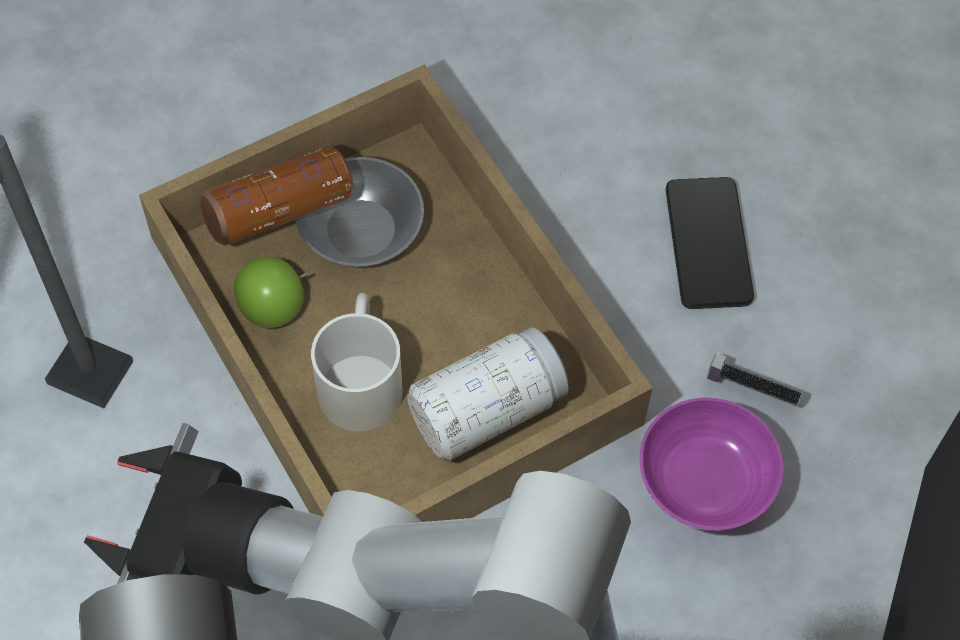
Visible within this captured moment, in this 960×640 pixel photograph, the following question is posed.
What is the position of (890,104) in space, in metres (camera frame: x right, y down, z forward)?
(0.412, -0.217, 1.701)

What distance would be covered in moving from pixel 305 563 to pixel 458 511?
37.7cm

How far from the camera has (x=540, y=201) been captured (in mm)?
1640

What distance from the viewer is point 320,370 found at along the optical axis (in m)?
1.515

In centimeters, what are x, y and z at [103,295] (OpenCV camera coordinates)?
(-35.2, -2.3, 158.3)

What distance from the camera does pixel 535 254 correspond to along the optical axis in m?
1.541

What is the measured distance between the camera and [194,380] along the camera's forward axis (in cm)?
154.2

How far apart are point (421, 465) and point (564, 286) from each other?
0.204m

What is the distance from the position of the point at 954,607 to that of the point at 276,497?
44.6 cm

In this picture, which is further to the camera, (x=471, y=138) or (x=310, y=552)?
(x=471, y=138)

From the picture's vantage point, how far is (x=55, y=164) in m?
1.653

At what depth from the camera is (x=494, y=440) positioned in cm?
151.4

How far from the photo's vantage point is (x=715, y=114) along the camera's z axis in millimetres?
1692

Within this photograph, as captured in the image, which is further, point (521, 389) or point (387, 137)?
point (387, 137)

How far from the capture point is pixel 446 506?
1.424 m

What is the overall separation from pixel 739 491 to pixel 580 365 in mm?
185
